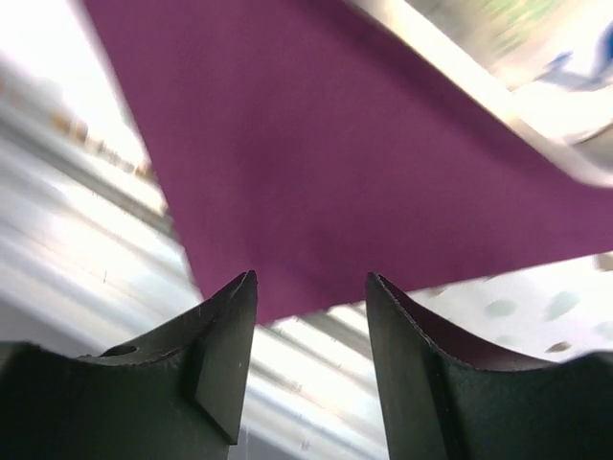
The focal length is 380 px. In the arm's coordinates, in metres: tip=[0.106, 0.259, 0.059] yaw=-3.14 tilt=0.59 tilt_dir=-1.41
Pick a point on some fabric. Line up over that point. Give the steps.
Fabric: pixel (320, 160)
Going straight down, the gripper lands at: (321, 243)
Gap right in the image ≈ 0.000 m
Gap up in the image ≈ 0.042 m
Image right, in the arm's axes = (cos(yaw), sin(yaw)) = (cos(-3.14), sin(-3.14)) = (-1.000, -0.002)
Image up, in the arm's axes = (-sin(yaw), cos(yaw)) = (0.002, -1.000)
Move = gap right × image right + gap up × image up = 0.000 × (-1.000, -0.002) + 0.042 × (0.002, -1.000) = (0.000, -0.042) m
Goal = tip + move = (0.106, 0.259) + (0.000, -0.042) = (0.106, 0.217) m
Distance to move = √(0.000² + (-0.042)²) = 0.042 m
Lined up before the move (within 0.02 m)? 0.042 ≥ 0.02, so no
